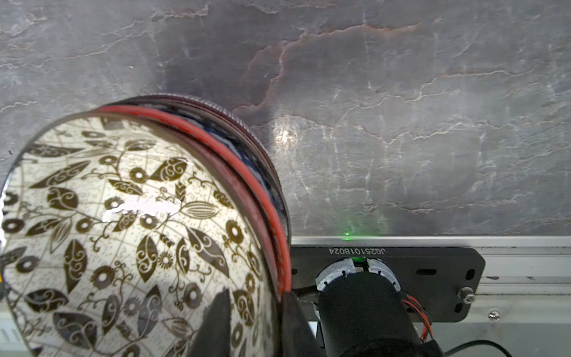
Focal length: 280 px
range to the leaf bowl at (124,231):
14 centimeters
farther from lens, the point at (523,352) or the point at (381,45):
The point at (523,352)
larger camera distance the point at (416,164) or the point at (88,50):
The point at (416,164)
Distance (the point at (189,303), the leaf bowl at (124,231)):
5 centimeters
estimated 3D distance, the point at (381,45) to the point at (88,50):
18 centimeters
